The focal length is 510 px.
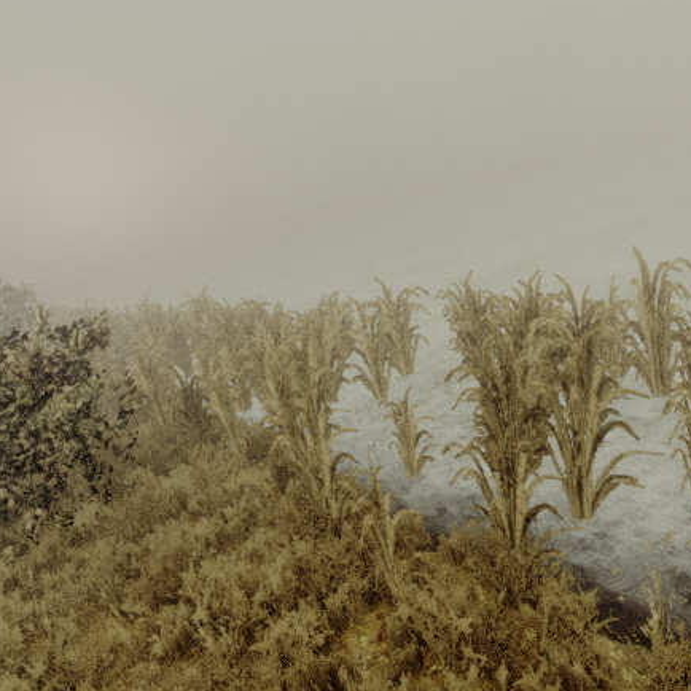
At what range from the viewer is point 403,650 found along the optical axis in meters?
3.58

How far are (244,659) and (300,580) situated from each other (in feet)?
2.49

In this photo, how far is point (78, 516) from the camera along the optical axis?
6.22 m

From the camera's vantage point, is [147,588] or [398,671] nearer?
[398,671]

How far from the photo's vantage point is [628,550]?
4.59 meters

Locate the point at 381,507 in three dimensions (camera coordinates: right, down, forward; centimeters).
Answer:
(27, 130, 417)

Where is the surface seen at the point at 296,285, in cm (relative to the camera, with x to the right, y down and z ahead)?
(-237, -284, 2391)

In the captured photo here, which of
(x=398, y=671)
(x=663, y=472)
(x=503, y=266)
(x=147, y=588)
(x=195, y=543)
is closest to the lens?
(x=398, y=671)

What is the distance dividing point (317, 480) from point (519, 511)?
6.52 ft

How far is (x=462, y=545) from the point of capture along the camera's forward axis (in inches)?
184

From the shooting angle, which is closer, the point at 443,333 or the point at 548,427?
the point at 548,427

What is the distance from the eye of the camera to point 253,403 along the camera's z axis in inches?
395

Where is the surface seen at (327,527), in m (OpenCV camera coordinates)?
(-0.20, 1.80, 5.09)

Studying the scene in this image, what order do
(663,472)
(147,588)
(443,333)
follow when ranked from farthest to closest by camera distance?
(443,333) > (663,472) > (147,588)

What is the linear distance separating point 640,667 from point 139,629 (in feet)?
13.2

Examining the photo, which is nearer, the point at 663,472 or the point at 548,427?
the point at 548,427

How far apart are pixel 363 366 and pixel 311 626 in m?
7.15

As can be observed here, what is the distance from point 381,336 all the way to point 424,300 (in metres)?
7.41

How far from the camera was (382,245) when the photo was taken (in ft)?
101

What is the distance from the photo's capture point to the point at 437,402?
845 cm

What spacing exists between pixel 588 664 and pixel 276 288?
22213 mm
